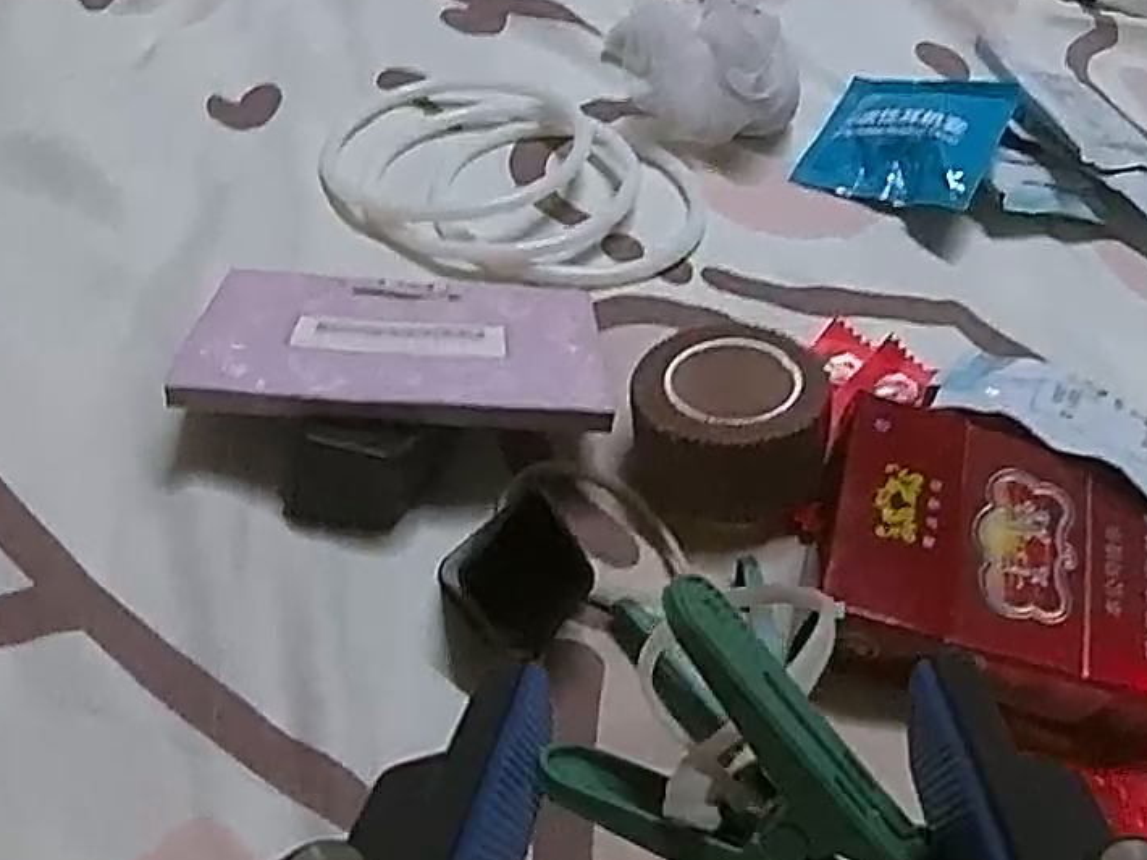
Suppose the brown tape roll and the purple card located at column 277, row 345 trade spots. Would the brown tape roll then be the one farther right in the image?
no
If the arm drove the camera straight at either of the green clip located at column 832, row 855 or the brown tape roll at the same speed, which would leave more time to stop before impact?
the brown tape roll
Trimming the image upward from its lower edge, which of the purple card located at column 277, row 345 or the green clip is the last to be trimmed off?
the purple card
Which side of the green clip do I nudge, left or right, so it ends up closer to the middle of the image?
right
If a strip of tape covers one side edge of the picture far enough to hide the purple card located at column 277, row 345 but not the brown tape roll, which edge is it on: right or left?
left
Rebuilding this photo as paper cutout layers, should the brown tape roll be placed in front of the green clip?
no
